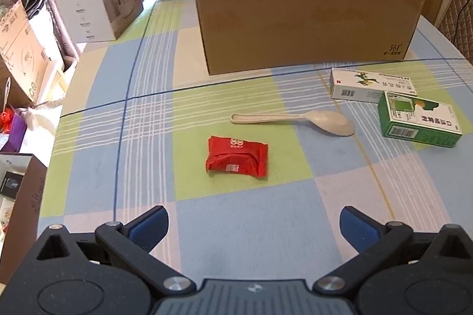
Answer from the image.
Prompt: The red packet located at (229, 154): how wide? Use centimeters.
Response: About 3.5 cm

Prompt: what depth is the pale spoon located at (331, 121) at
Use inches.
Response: About 11.8 in

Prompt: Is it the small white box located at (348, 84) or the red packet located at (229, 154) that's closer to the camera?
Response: The red packet

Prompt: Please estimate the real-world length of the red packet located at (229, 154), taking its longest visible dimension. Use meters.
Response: About 0.062 m

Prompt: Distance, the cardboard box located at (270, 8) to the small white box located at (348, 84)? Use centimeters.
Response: About 14.1 cm

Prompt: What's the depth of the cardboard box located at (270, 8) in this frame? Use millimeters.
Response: About 294 mm

